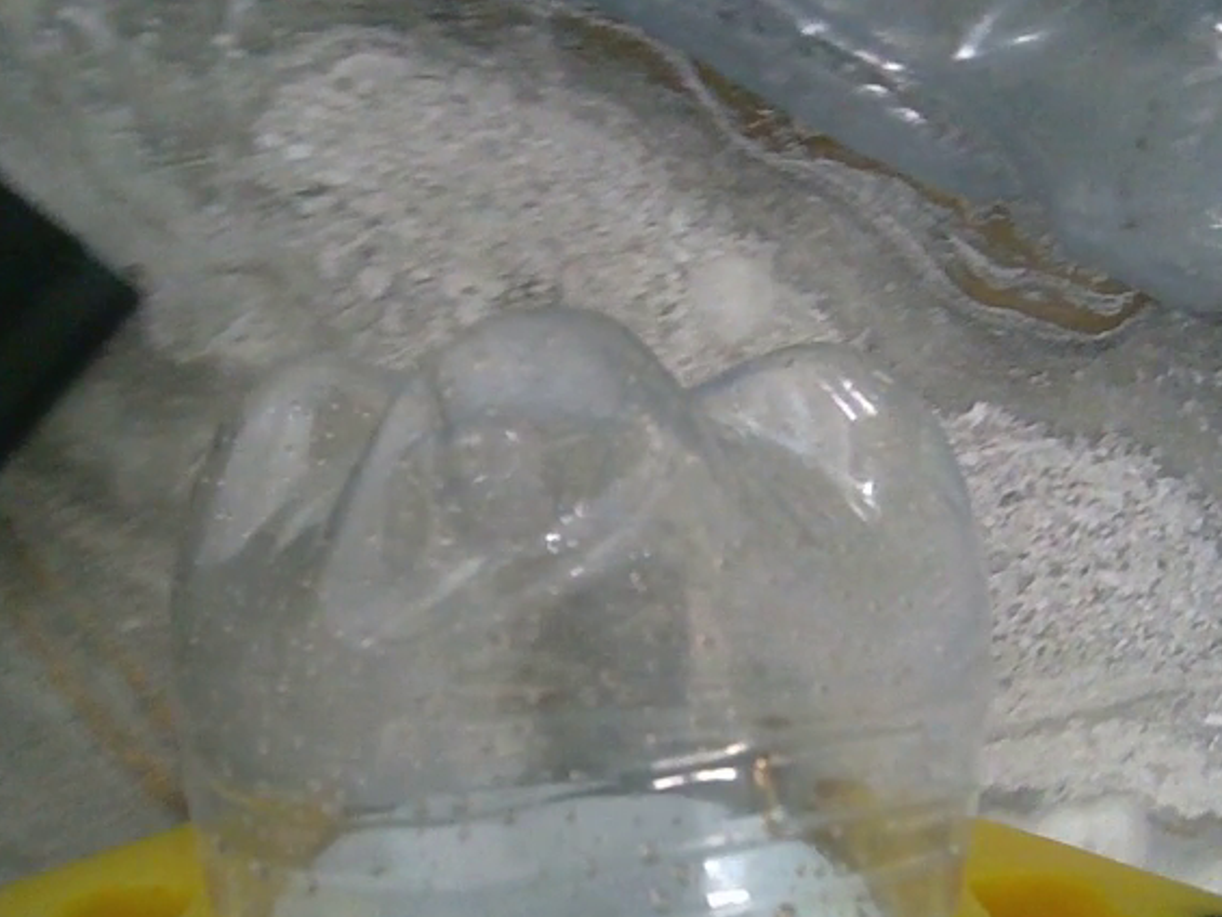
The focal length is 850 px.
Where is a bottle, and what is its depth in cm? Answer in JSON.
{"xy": [716, 582], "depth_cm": 11.1}
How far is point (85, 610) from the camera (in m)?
0.100
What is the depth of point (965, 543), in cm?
11.8
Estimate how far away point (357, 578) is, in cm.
10.2
